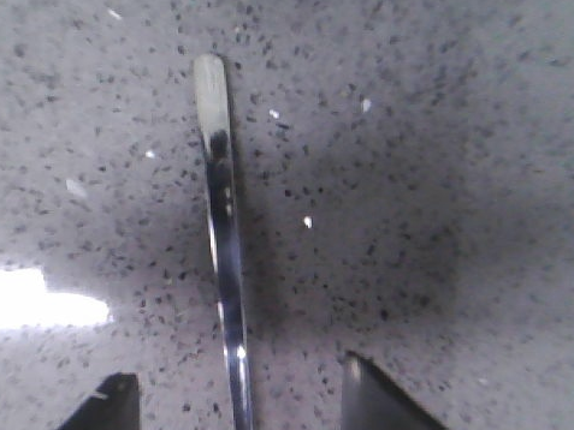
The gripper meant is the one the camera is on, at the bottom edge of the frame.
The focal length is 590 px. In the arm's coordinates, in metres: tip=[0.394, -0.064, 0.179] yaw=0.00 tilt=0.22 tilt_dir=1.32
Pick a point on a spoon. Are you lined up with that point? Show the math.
Spoon: pixel (219, 221)
Where the gripper would land: (234, 329)
Error right in the image ≈ -0.004 m
Error up in the image ≈ 0.033 m
Image right, in the arm's axes = (cos(yaw), sin(yaw)) = (cos(0.00), sin(0.00)) = (1.000, 0.000)
Image up, in the arm's axes = (-sin(yaw), cos(yaw)) = (0.000, 1.000)
Move = error right · image right + error up · image up = -0.004 · (1.000, 0.000) + 0.033 · (0.000, 1.000) = (-0.004, 0.033) m
Goal = tip + move = (0.394, -0.064) + (-0.004, 0.033) = (0.390, -0.031) m
Distance to move = √((-0.004)² + 0.033²) = 0.033 m
Lined up (within 0.02 m)? 0.033 ≥ 0.02, so no
